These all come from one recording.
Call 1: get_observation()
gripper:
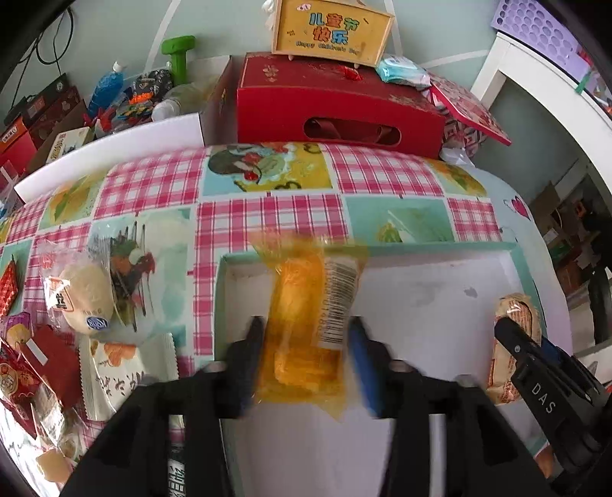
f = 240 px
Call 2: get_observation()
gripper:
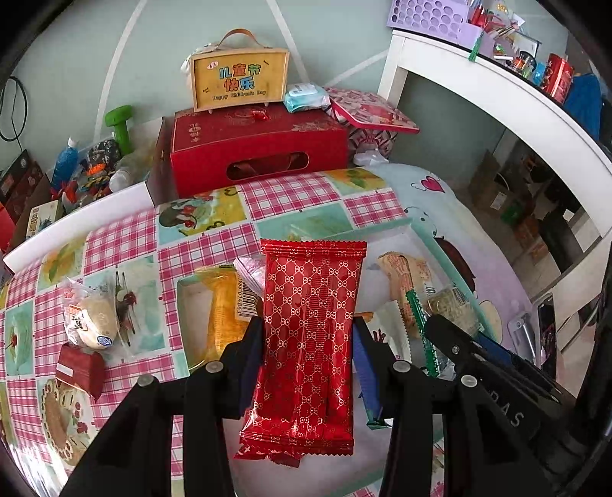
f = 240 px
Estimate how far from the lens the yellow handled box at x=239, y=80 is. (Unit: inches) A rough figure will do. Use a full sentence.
The image puts the yellow handled box at x=239, y=80 at a depth of 14 in.
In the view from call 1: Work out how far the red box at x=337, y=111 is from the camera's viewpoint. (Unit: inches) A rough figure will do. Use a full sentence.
In camera coordinates, the red box at x=337, y=111 has a depth of 11 in.
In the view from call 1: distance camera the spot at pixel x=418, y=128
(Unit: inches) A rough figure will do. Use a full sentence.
The camera's distance to the spot at pixel x=418, y=128 comes out to 12 in.
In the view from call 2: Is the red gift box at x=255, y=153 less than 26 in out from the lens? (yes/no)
yes
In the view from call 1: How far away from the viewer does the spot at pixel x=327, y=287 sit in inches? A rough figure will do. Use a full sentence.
Along the camera's viewing axis, the spot at pixel x=327, y=287 is 4 in out.
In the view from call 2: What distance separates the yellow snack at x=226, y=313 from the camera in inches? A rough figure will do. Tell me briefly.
The depth of the yellow snack at x=226, y=313 is 7 in.
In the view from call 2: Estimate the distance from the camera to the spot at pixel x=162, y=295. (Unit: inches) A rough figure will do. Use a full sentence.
The spot at pixel x=162, y=295 is at a depth of 9 in.
